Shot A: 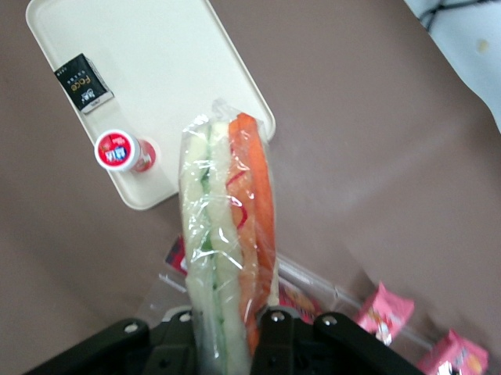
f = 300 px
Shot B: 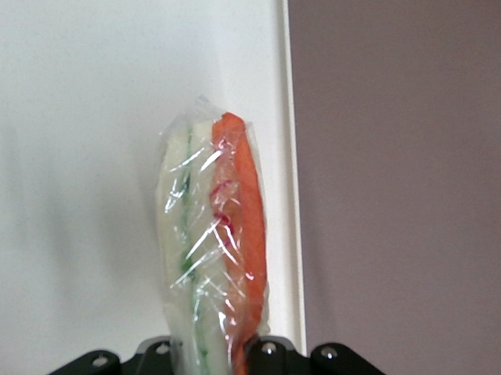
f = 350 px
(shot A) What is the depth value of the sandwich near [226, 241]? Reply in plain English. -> Somewhere near 11.8 cm.
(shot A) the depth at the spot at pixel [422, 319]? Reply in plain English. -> Roughly 46.0 cm.
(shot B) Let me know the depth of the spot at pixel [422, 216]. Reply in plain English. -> 25.7 cm, roughly.
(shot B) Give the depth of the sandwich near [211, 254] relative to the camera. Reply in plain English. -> Its depth is about 11.1 cm.
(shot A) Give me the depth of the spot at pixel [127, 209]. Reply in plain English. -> The camera is 47.4 cm from the spot at pixel [127, 209].
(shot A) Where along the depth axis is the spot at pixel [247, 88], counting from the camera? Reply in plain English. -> Around 46.7 cm.
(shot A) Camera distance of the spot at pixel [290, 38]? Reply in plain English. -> I'd estimate 46.7 cm.
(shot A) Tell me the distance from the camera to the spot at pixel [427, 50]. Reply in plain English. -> Its depth is about 46.1 cm.
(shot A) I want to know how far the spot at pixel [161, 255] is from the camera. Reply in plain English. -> The camera is 47.2 cm from the spot at pixel [161, 255].
